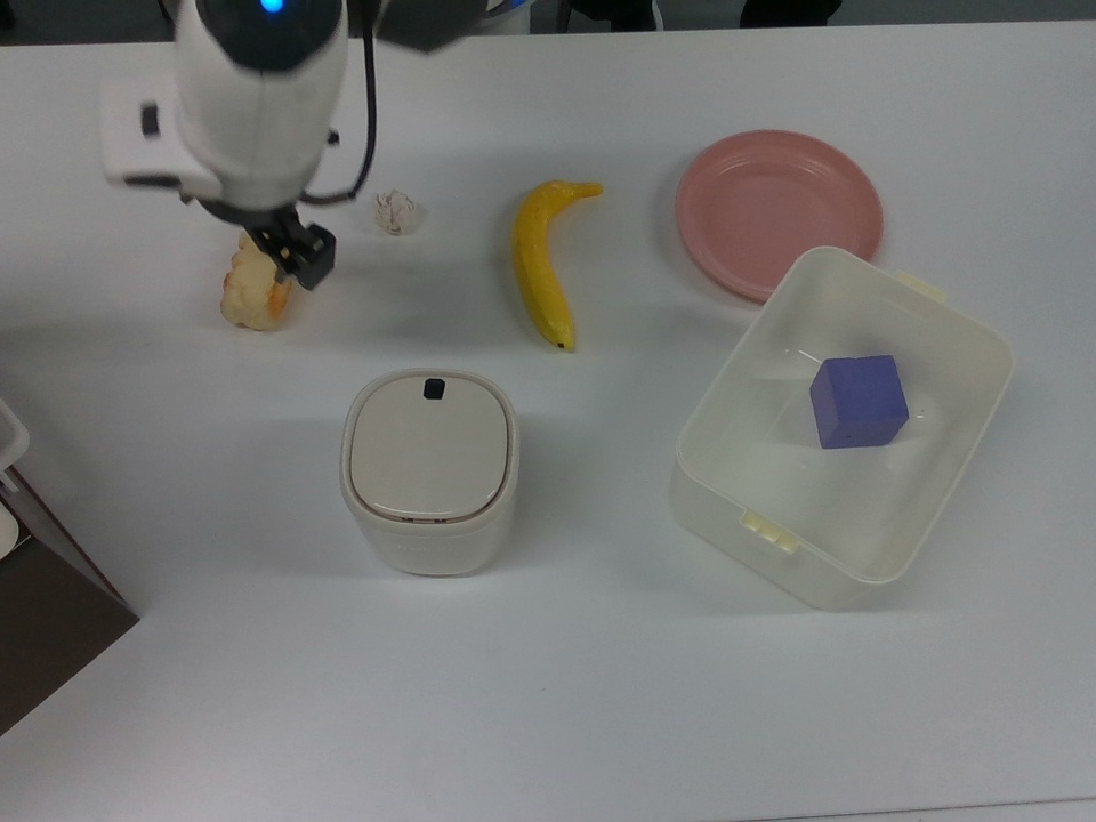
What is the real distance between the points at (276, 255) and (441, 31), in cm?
23.8
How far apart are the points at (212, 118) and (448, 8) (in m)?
0.144
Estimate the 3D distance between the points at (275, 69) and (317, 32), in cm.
2.7
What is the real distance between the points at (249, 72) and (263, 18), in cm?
2.5
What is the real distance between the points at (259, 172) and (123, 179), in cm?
8.5
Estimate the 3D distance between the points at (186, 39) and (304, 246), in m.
0.239
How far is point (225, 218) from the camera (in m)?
0.670
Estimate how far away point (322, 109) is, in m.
0.528
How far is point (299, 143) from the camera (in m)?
0.552
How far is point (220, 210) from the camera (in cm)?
66.2
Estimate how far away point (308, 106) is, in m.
0.514
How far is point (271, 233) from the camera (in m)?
0.718
